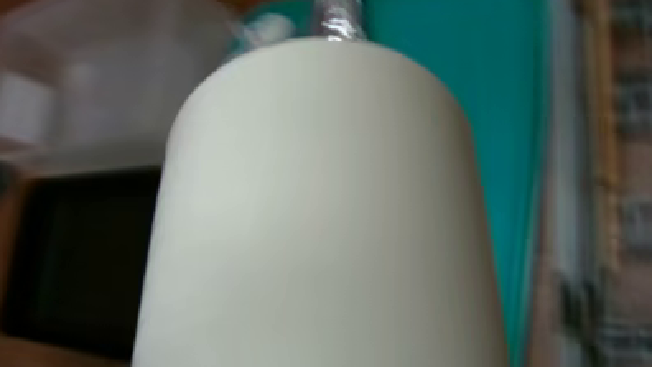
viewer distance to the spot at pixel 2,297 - 61 centimeters.
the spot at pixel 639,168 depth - 33 centimeters.
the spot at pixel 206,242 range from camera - 8 centimeters.
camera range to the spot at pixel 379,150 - 8 centimeters.
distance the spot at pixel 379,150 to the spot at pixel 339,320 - 3 centimeters.
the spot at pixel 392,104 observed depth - 9 centimeters.
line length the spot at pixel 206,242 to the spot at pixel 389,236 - 3 centimeters.
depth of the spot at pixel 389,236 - 8 centimeters.
